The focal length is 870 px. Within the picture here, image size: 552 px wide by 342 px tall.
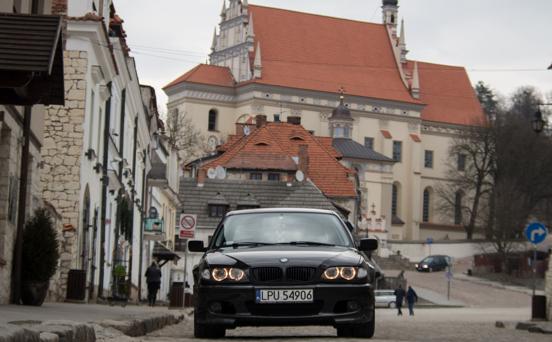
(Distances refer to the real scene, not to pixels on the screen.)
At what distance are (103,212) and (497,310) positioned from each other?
2319 centimetres

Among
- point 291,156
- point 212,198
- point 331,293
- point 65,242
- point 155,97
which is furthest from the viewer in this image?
point 291,156

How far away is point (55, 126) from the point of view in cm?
1999

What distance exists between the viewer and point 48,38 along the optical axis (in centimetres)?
1178

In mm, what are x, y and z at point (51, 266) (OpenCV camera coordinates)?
(-3752, 1598, 14508)

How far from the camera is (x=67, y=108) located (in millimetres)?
19974

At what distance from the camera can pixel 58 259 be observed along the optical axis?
15.5 metres

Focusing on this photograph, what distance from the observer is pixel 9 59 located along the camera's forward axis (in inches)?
447

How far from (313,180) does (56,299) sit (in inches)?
1921

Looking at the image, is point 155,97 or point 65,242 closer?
point 65,242

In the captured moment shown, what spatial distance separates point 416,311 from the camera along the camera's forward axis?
133 ft

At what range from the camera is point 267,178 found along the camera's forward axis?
199 ft

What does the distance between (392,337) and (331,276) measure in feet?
14.8

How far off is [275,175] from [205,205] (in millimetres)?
9251

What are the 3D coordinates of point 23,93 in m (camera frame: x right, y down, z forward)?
(-3.49, -1.07, 12.01)

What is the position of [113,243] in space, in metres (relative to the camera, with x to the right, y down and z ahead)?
(-5.08, 2.26, 27.10)

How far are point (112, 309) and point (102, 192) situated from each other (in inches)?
307

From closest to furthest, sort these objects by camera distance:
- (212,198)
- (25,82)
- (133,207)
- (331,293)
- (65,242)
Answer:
(331,293), (25,82), (65,242), (133,207), (212,198)

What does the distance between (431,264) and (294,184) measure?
24.0 m

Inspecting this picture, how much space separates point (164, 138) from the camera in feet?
161

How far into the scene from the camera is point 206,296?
9633mm

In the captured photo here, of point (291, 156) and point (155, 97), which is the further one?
point (291, 156)

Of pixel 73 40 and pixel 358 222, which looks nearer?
pixel 73 40
